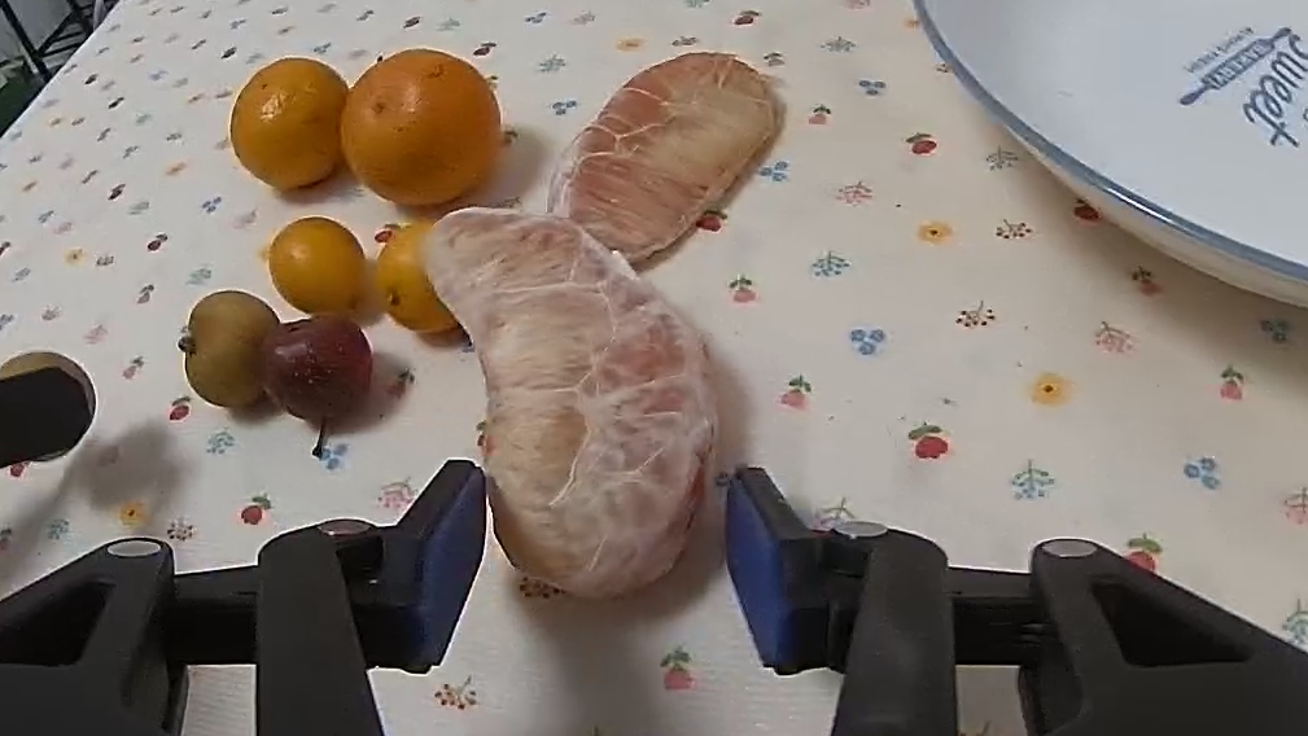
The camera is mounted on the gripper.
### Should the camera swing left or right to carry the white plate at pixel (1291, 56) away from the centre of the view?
left

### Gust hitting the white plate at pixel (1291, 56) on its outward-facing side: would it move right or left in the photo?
left

